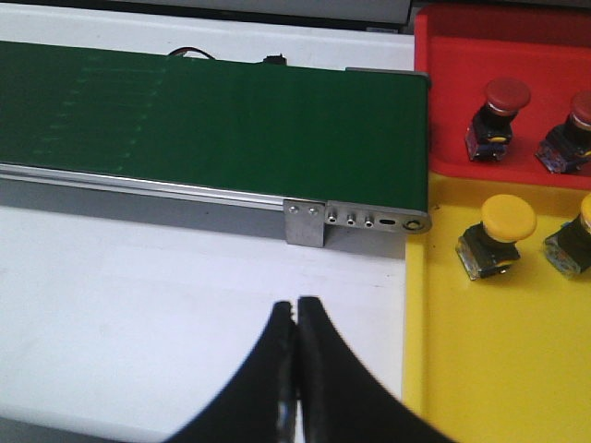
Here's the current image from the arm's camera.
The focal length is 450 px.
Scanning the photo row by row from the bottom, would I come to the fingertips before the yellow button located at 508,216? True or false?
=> true
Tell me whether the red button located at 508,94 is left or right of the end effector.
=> right
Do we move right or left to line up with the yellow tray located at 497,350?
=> right
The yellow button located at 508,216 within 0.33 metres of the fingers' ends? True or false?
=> true
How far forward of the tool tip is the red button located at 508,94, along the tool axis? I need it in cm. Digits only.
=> 30.0
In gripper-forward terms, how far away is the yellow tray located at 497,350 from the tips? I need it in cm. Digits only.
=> 19.1
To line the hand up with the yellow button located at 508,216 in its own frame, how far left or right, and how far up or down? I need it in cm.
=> 14.7 right, 4.6 down
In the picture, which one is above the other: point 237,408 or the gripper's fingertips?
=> the gripper's fingertips
